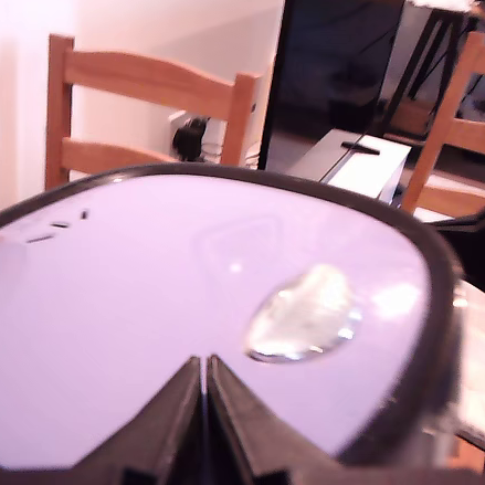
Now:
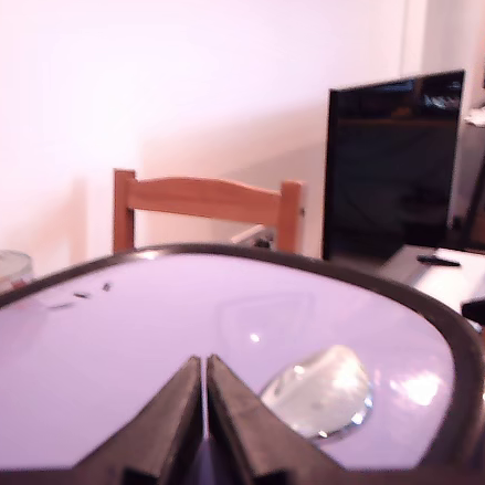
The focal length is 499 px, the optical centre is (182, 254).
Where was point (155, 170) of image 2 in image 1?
[93, 36]
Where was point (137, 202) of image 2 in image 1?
[75, 77]
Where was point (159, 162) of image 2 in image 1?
[98, 28]
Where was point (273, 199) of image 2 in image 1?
[226, 91]
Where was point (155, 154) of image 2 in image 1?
[93, 17]
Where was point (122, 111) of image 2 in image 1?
out of view
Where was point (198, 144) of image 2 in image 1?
[140, 7]
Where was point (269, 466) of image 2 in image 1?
on the gripper
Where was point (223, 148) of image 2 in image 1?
[167, 14]
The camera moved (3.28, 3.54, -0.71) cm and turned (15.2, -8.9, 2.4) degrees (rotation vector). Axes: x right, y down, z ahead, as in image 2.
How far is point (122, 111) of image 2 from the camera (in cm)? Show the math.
In image 1: out of view, so can't triangulate
Depth ≈ 95.0 cm
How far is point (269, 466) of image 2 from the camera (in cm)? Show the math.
In image 1: it moves with the camera, so can't triangulate
Depth ≈ 7.8 cm
